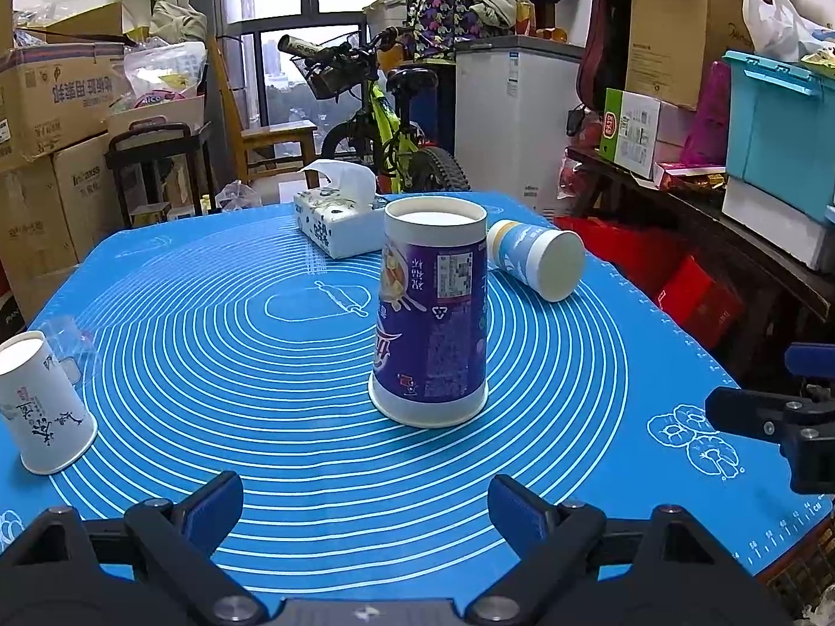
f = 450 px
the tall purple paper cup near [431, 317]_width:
0.059 metres.
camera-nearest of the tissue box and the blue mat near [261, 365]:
The blue mat.
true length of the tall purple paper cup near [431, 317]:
0.135 metres.
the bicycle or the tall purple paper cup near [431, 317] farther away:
The bicycle.
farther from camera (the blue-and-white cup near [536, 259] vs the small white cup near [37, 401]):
The blue-and-white cup.
